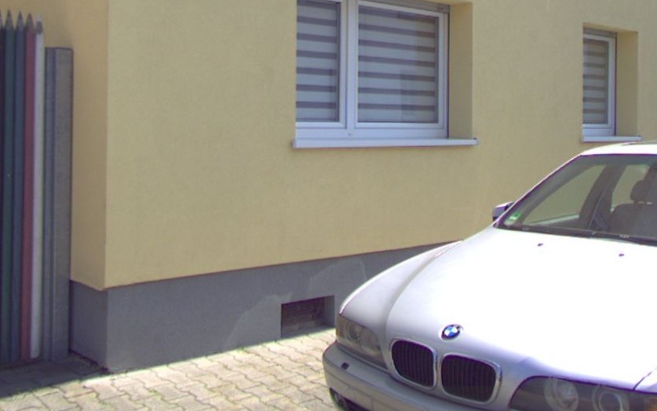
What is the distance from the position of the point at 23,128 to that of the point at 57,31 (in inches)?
29.9

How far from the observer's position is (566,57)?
25.2ft

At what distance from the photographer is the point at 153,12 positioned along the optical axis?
4.56 m

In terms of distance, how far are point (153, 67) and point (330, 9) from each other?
6.15 ft

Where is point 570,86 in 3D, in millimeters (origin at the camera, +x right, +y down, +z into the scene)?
(2374, -1127, 7772)

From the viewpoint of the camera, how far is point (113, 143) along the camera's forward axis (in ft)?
14.7

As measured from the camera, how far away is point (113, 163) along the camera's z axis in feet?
14.7

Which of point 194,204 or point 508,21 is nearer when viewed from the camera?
point 194,204

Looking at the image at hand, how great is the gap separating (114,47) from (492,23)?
365 centimetres

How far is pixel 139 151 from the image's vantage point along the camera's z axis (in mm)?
4581

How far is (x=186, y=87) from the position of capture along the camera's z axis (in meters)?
4.75

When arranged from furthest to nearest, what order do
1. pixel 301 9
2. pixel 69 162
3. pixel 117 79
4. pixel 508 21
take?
1. pixel 508 21
2. pixel 301 9
3. pixel 69 162
4. pixel 117 79

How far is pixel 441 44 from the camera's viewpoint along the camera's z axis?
22.4 ft

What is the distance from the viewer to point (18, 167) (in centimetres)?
451

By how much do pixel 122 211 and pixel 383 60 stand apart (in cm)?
283

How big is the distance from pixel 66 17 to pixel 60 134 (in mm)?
725

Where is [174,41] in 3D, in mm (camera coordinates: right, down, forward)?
(-936, -952, 4672)

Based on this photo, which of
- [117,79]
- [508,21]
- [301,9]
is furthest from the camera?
[508,21]

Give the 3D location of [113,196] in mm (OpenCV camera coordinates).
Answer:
(-1230, -51, 4463)

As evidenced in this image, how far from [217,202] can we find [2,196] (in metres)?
1.28

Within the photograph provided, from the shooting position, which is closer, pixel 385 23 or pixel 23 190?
pixel 23 190

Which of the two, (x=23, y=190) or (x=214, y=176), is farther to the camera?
(x=214, y=176)

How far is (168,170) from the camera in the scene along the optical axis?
4731mm
